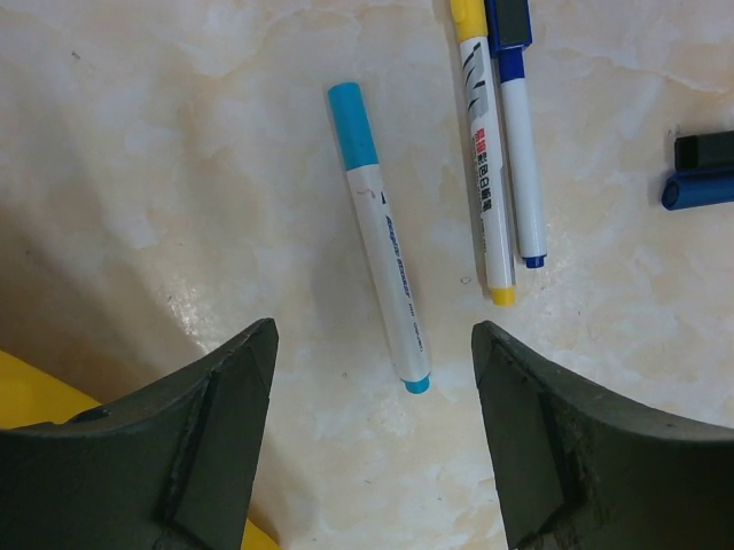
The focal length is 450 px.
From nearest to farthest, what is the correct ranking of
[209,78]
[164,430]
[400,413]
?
[164,430] → [209,78] → [400,413]

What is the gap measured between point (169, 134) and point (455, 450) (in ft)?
0.580

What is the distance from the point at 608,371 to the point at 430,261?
0.092 meters

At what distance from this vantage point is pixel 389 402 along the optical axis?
19.2cm

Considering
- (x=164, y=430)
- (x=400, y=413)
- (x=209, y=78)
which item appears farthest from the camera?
(x=400, y=413)

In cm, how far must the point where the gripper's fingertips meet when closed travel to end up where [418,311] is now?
4.1

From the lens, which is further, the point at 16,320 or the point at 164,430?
the point at 16,320

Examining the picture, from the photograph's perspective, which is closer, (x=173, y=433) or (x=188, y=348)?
(x=173, y=433)

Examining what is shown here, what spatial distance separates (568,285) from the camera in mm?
185

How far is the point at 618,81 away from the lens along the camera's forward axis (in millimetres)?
172

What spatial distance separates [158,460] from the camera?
0.070 m

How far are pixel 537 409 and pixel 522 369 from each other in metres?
0.012

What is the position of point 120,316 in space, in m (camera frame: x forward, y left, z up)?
(0.183, 0.104, -0.017)

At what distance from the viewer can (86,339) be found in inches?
7.26

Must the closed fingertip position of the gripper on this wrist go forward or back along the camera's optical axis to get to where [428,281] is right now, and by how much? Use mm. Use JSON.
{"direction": "forward", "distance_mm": 34}

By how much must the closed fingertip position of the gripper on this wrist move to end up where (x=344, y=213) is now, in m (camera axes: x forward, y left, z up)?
(0.029, 0.012, 0.044)

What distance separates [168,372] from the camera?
0.616ft

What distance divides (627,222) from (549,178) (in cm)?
3.8

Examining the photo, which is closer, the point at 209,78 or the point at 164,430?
the point at 164,430

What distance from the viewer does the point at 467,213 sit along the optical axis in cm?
17.9

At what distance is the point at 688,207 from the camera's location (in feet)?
0.593

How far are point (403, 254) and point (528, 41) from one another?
90 millimetres

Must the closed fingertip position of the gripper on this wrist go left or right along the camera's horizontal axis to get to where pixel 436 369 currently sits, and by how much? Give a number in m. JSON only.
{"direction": "right", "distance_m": 0.026}

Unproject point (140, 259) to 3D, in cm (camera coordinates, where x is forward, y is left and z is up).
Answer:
(17.9, 9.4, 0.7)

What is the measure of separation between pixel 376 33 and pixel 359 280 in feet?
0.309

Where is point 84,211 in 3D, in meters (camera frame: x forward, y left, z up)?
(0.176, 0.114, 0.026)

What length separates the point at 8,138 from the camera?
6.72 inches
